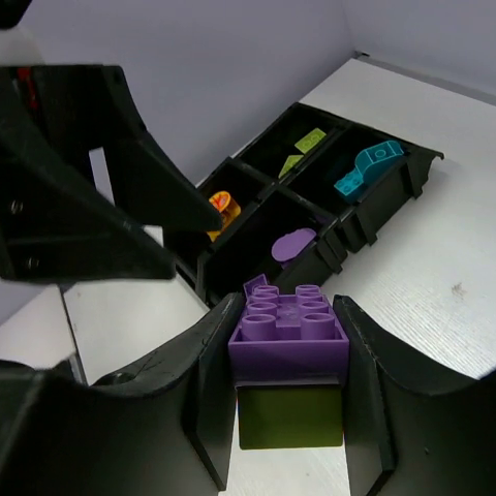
Query: How long is the yellow-green brick at <289, 416>, in centimeters? Roughly is fine.
Result: 3 centimetres
Query: Camera-wise, the purple brick at <289, 333> or the black tray at <374, 212>, which is closer?
Result: The purple brick
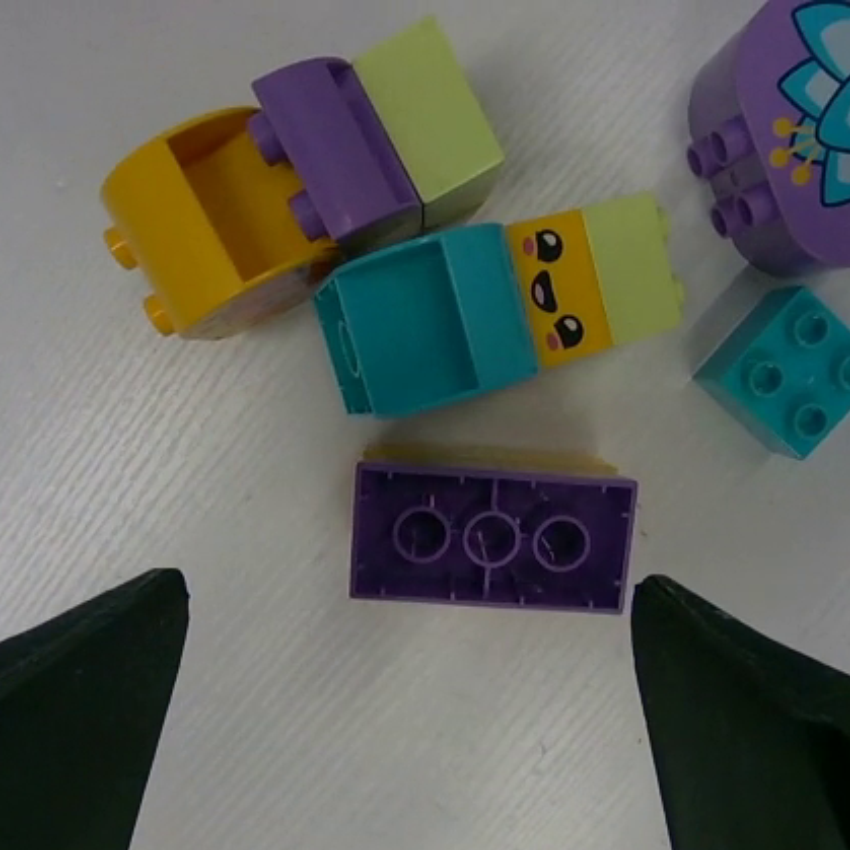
Query: How long is the small purple brick at <329, 147>, in centimeters? Roughly is fine.
Result: 3 centimetres
Query: Camera-wise, the purple rectangular plastic brick at <491, 538> or the pale green brick at <437, 98>, which is closer?
Result: The pale green brick
